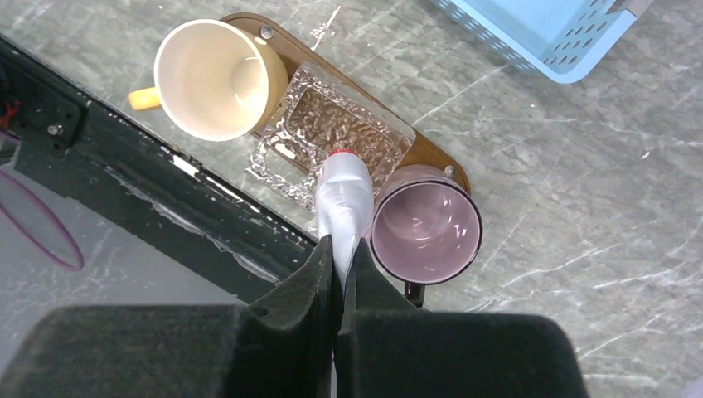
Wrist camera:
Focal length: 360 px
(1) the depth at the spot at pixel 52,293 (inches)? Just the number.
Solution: 18.3
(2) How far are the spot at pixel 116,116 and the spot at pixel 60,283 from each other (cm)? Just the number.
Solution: 24.3
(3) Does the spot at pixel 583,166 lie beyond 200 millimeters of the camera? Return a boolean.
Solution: true
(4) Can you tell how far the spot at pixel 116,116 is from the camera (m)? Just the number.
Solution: 0.391
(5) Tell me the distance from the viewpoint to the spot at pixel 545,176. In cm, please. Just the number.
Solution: 37.8
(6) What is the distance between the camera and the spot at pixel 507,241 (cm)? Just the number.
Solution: 40.3
